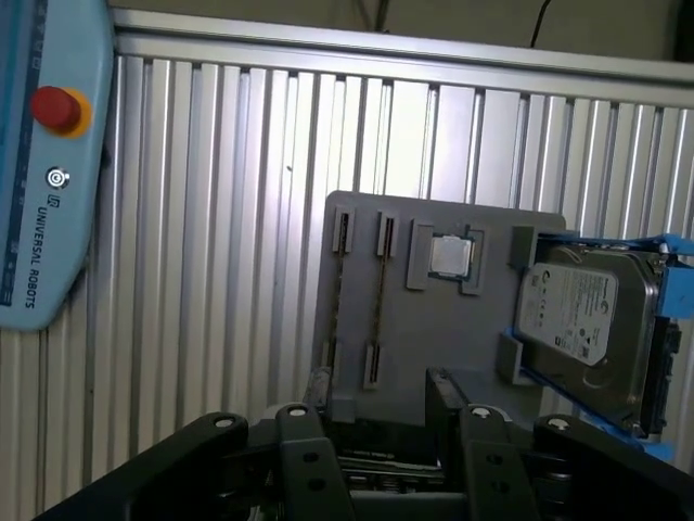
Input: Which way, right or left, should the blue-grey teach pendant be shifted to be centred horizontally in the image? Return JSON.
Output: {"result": "right"}
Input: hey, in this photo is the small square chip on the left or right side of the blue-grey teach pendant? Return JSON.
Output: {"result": "right"}
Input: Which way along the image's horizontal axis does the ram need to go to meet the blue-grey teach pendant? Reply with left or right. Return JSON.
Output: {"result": "left"}
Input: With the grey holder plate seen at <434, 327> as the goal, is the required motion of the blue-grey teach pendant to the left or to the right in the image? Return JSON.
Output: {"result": "right"}
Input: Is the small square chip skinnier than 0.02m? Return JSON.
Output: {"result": false}
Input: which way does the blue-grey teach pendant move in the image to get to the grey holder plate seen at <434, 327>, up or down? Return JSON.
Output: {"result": "down"}
